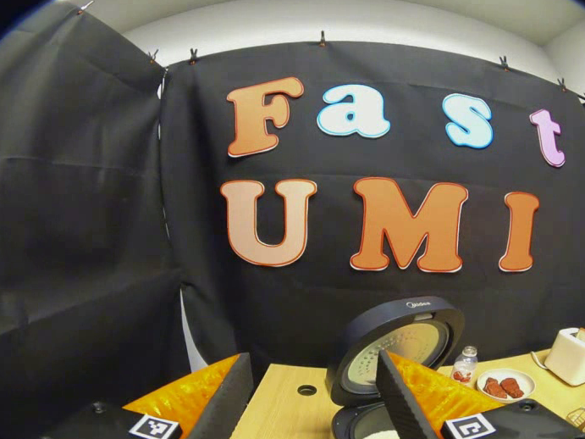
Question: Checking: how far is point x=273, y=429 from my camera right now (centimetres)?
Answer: 46.0 cm

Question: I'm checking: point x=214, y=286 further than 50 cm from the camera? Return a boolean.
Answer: True

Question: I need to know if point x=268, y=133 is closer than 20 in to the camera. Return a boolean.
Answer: False

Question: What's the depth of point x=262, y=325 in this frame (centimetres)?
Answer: 91.2 cm

